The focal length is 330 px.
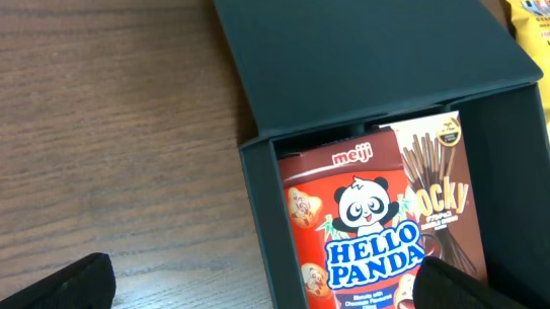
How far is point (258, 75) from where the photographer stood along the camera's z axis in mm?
192

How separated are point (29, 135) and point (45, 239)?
0.072m

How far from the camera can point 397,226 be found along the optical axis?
18.7 cm

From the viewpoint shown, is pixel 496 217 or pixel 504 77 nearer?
pixel 504 77

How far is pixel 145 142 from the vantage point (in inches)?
9.32

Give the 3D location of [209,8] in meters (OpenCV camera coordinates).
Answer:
(-0.051, -0.113, 0.252)

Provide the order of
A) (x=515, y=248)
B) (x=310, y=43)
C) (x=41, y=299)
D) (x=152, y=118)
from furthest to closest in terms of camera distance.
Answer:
(x=515, y=248) → (x=152, y=118) → (x=310, y=43) → (x=41, y=299)

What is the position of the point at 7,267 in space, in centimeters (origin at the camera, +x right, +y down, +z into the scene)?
(-17.9, 7.6, 21.1)

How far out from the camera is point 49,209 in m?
0.219

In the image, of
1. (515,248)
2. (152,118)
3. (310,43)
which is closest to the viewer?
(310,43)

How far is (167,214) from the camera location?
0.784 ft

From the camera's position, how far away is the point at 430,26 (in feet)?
0.771

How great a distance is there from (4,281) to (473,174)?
1.212 ft

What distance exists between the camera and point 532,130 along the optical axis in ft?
0.776

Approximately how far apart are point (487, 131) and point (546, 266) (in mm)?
108

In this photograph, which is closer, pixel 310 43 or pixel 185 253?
pixel 310 43

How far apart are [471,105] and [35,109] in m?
0.335

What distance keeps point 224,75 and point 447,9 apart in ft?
0.566

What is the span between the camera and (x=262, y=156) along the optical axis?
0.637 feet

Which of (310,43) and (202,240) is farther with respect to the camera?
(202,240)

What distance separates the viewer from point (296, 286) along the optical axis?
0.189 meters

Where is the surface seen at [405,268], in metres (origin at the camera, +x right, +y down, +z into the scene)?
(0.073, 0.065, 0.187)

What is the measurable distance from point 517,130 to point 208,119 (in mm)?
229
